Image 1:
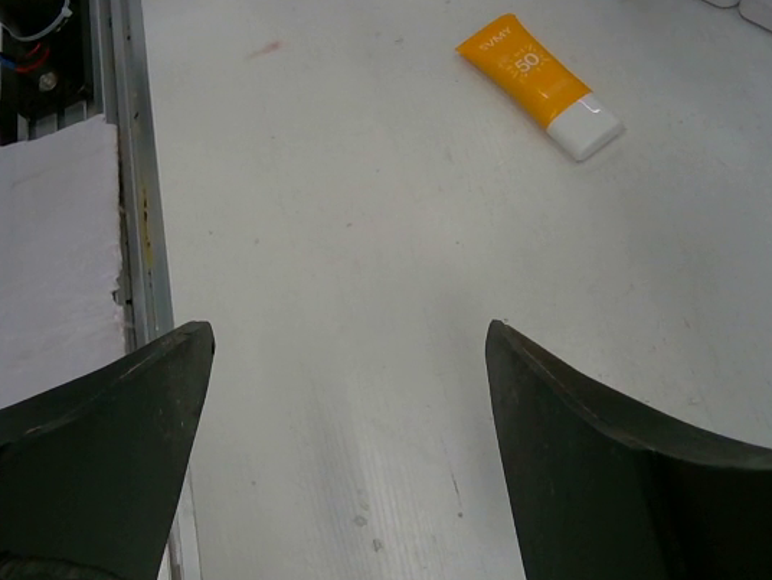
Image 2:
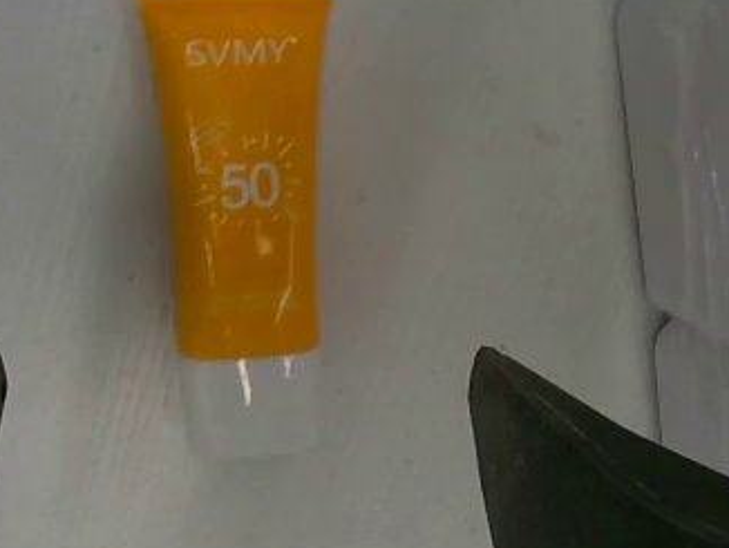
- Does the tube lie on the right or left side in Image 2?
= left
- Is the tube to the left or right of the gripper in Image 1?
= right
